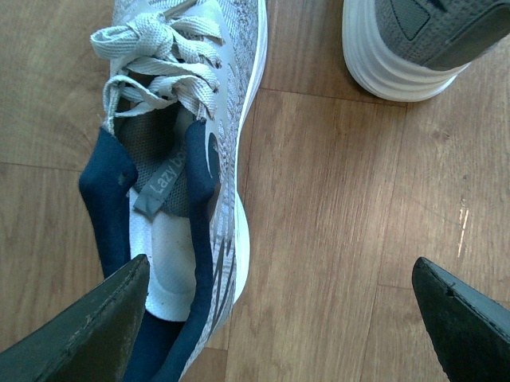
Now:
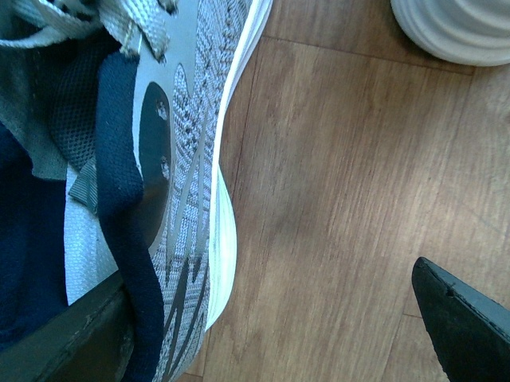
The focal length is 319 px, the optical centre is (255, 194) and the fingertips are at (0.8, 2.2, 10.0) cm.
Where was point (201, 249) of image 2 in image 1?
[231, 234]
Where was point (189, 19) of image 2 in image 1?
[223, 93]
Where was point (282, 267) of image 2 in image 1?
[284, 255]
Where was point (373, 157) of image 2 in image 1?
[344, 168]
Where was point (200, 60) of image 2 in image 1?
[229, 115]
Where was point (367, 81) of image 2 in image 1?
[335, 115]
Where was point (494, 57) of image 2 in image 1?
[415, 96]
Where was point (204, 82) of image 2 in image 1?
[231, 127]
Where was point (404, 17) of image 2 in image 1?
[355, 72]
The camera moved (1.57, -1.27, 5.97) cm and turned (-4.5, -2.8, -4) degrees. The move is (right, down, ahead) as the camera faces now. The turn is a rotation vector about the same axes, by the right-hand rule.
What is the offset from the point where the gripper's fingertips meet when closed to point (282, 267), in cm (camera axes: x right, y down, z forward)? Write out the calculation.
In image 1: (284, 255)
Lens distortion: small
Corrected for the turn = (284, 255) rotated by (4.5, 2.8, 4) degrees = (296, 232)
Disparity in y = 232 - 267 = -35 px
Pixels from centre = 232 - 194 = 38 px
Depth = (focal length * move down - pixels from centre * move ahead) / disparity = (319 * (-1.27) - 38 * 5.97) / (-35) = (-405.13 - 226.86) / (-35) = -631.99 / (-35) = 18.1 cm
Right of the camera = (x - centre x) * depth / focal length = (282 - 255) * 18.1 / 319 = 1.5 cm
Down from the camera = (y - centre y) * depth / focal length = (267 - 194) * 18.1 / 319 = 4.1 cm
From the fingertips = (right, down, depth) - fingertips = (1.5, 4.1, 18.1) - (0.8, 2.2, 10.0) = (0.7, 1.9, 8.1) cm
Between the fingers? no
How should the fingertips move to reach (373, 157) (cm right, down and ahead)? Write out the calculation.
In image 1: (344, 168)
Lens distortion: small
Corrected for the turn = (344, 168) rotated by (4.5, 2.8, 4) degrees = (364, 149)
Disparity in x = 364 - 373 = -9 px, too small to triangulate
Depth: about 17.0 cm
Right of the camera = (x - centre x) * depth / focal length = (373 - 255) * 17.0 / 319 = 6.3 cm
Down from the camera = (y - centre y) * depth / focal length = (157 - 194) * 17.0 / 319 = -2.0 cm
From the fingertips = (right, down, depth) - fingertips = (6.3, -2.0, 17.0) - (0.8, 2.2, 10.0) = (5.5, -4.2, 7.0) cm
Between the fingers? no
